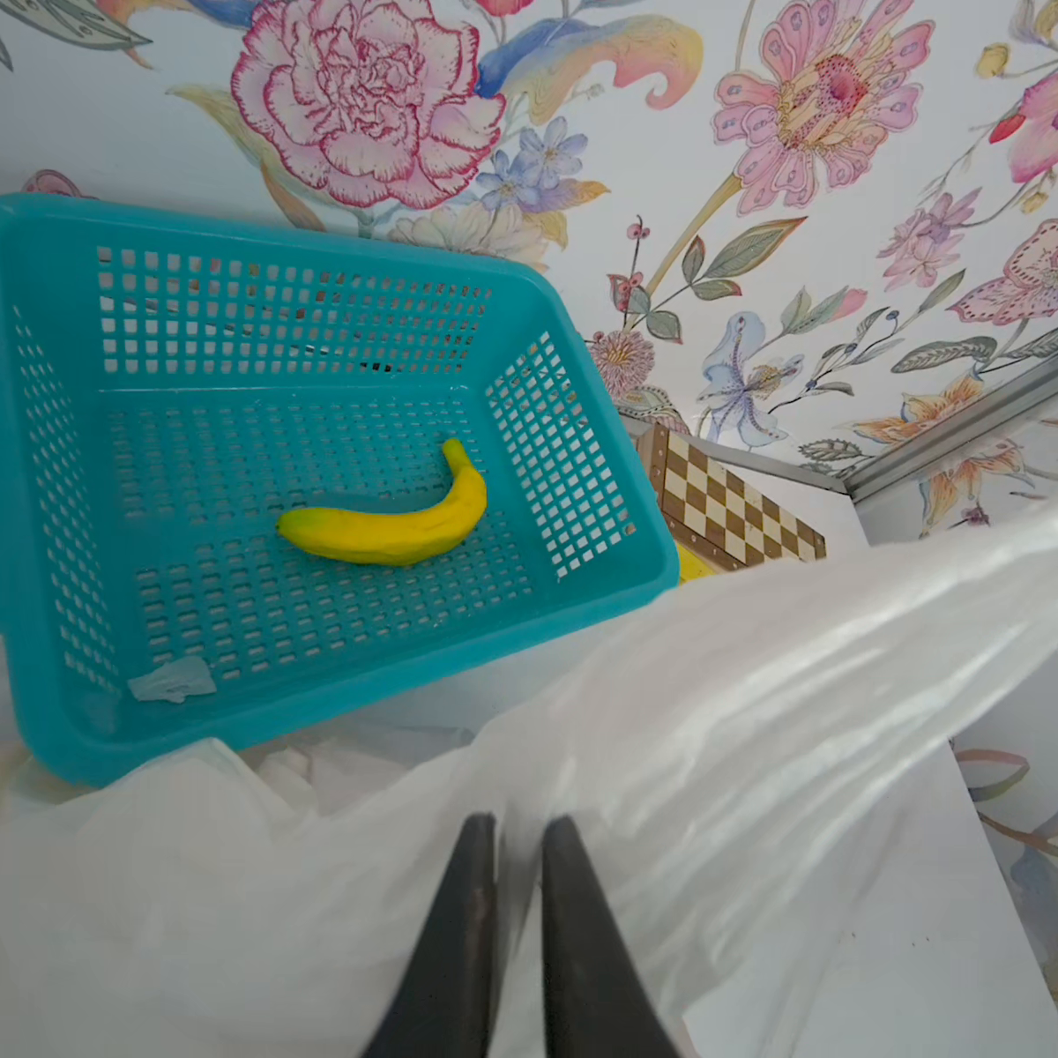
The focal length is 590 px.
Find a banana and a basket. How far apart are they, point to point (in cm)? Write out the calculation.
Banana: pixel (324, 531), depth ≈ 36.5 cm
Basket: pixel (212, 376), depth ≈ 39.1 cm
Gap across the image ≈ 12.5 cm
Depth gap = 39.1 - 36.5 = 2.6 cm
Total distance = sqrt(gap across the image^2 + depth gap^2) = sqrt(12.5^2 + 2.6^2) = 12.8 cm
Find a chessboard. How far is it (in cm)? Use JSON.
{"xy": [724, 519], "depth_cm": 58.0}
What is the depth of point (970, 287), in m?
0.574
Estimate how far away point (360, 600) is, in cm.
38.5
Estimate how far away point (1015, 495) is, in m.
0.701
